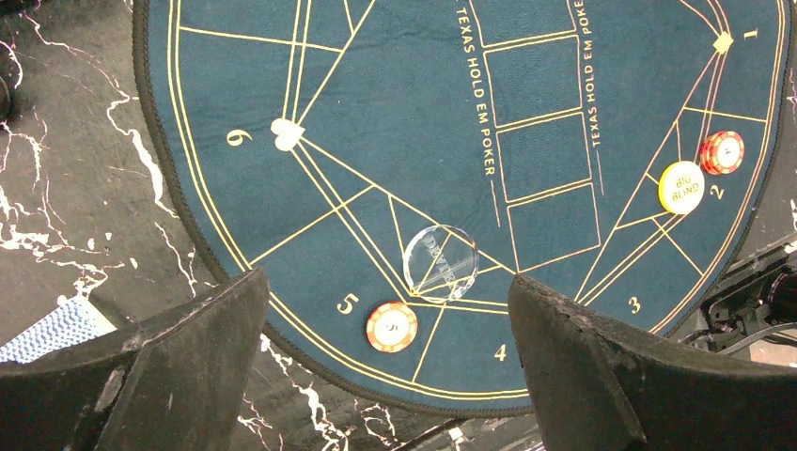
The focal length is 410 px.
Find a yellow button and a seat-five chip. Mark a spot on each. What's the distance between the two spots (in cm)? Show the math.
Yellow button: pixel (681, 185), depth ~ 38.2 cm
Seat-five chip: pixel (392, 326), depth ~ 31.9 cm
Difference in the image plane ~ 30.0 cm
Depth difference = 38.2 - 31.9 = 6.3 cm
Straight-line distance = sqrt(difference in the image plane**2 + depth difference**2) = sqrt(30.0**2 + 6.3**2) = 30.7 cm
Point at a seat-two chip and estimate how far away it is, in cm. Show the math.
Pixel: (722, 152)
Opposite edges: (722, 131), (722, 174)
Size in pixels = 174 - 131 = 43 px
True size ~ 4.1 cm
Distance = focal length * true size / size in pixels = 410 * 4.1 / 43 = 39.1 cm
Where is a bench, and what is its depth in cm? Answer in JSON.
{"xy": [74, 141], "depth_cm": 26.2}
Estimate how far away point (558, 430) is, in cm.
10.4
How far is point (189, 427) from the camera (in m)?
0.09
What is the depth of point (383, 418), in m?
0.34
